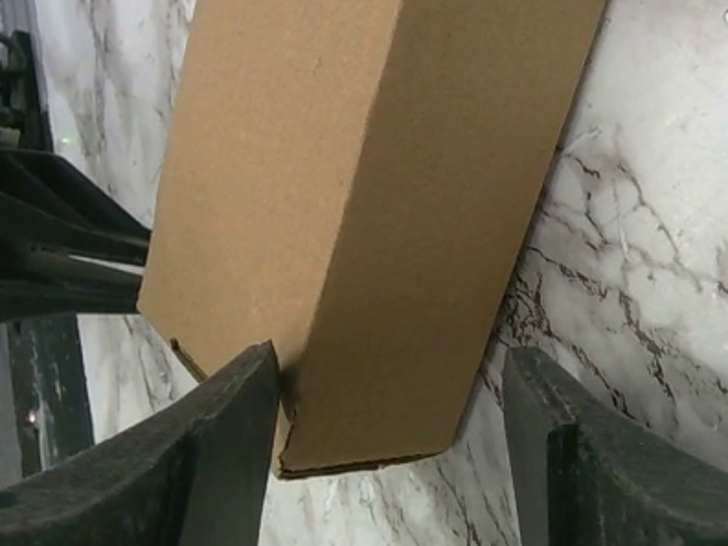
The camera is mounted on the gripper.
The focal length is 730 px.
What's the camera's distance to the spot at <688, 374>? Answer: 5.5 inches
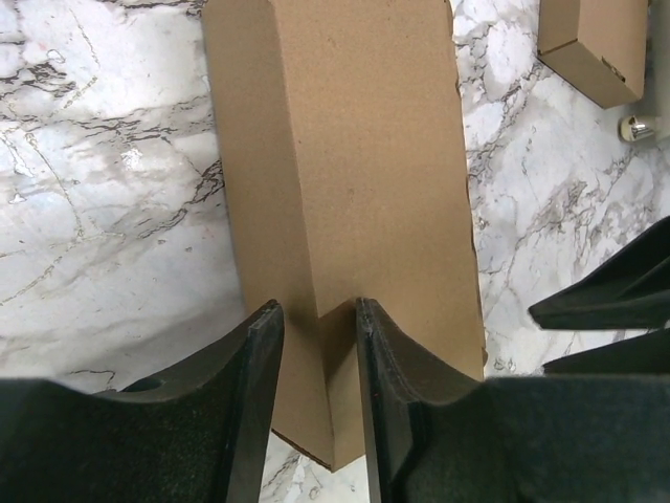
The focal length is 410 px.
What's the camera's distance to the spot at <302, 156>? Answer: 5.3 inches
